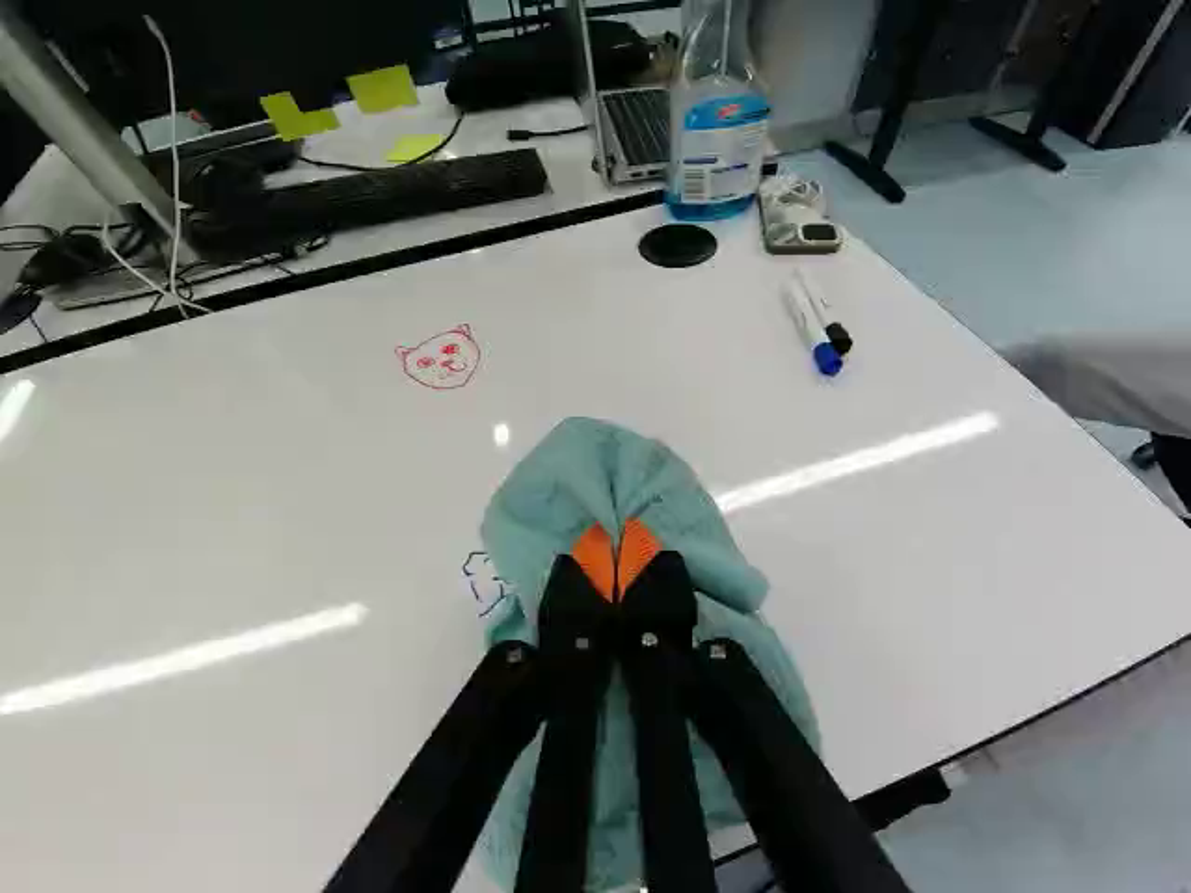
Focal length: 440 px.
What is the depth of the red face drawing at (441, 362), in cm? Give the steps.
Real size ~ 7.2 cm
Edge pixels: (407, 375), (478, 349)
Apparent size = sqrt((478 - 407)**2 + (375 - 349)**2) = 76 px
Depth = focal length * real size / apparent size = 440 * 7.2 / 76 = 41.7 cm
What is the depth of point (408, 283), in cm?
50.8
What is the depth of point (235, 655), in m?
0.28
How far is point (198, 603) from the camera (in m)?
0.30
